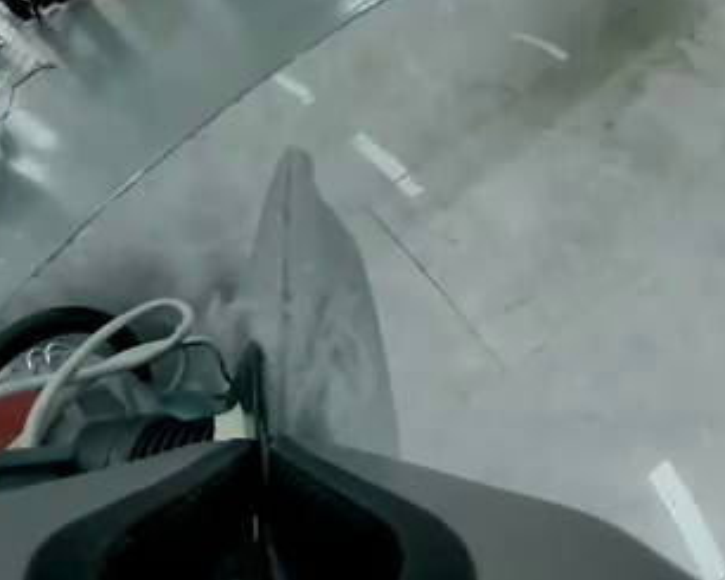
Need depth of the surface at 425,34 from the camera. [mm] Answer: 399 mm.
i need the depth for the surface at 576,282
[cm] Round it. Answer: 47 cm.
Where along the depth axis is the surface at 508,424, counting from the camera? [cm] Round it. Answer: 43 cm.
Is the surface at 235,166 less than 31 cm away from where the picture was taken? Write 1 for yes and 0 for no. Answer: 0
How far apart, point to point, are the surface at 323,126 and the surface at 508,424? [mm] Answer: 428 mm.
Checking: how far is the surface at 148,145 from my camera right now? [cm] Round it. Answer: 35 cm.
